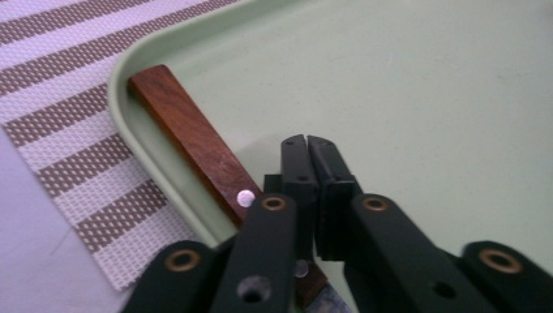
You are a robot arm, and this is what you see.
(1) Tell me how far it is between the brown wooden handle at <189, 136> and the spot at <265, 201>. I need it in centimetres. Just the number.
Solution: 4.2
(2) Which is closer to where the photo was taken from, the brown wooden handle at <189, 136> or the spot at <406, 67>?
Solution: brown wooden handle at <189, 136>
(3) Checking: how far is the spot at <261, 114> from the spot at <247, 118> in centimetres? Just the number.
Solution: 0.7
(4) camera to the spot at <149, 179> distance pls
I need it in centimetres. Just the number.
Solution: 10.1
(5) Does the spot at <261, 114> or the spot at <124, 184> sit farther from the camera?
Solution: spot at <261, 114>
